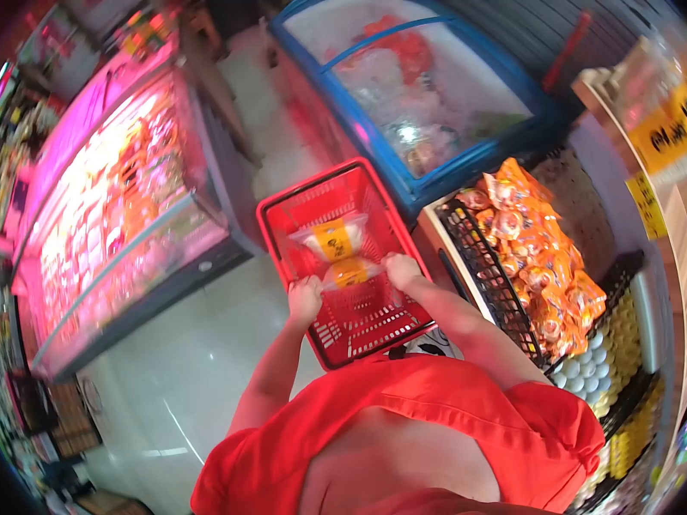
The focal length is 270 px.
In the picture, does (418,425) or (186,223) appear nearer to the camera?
(418,425)

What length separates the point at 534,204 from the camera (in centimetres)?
38.1

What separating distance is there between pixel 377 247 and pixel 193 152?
739 mm

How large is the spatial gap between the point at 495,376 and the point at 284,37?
3.979 feet

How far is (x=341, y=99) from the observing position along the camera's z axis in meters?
0.693

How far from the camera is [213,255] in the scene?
728 mm

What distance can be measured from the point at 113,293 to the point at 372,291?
963 millimetres

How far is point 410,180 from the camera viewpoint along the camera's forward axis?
0.631 metres

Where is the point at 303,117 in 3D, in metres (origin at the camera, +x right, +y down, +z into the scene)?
(-0.249, -0.835, 1.414)

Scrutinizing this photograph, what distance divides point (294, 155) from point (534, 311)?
1.382 meters

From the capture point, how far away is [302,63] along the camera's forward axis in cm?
74.3

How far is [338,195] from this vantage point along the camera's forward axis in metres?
0.929

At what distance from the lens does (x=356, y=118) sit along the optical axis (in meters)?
0.681

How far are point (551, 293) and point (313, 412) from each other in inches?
16.14

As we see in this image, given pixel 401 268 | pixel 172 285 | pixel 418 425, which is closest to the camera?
pixel 418 425

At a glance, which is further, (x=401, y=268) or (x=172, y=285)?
(x=172, y=285)

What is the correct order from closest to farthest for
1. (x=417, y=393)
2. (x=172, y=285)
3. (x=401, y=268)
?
(x=417, y=393) → (x=401, y=268) → (x=172, y=285)

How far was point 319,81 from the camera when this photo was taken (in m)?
0.722

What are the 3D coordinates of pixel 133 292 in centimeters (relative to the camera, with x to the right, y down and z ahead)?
(-72.6, 12.7, 69.0)

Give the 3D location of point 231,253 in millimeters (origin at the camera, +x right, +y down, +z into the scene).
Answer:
(-343, -12, 754)

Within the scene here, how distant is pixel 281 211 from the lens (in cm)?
75.6

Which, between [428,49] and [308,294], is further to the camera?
[428,49]

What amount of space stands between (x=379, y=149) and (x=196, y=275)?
2.225 feet
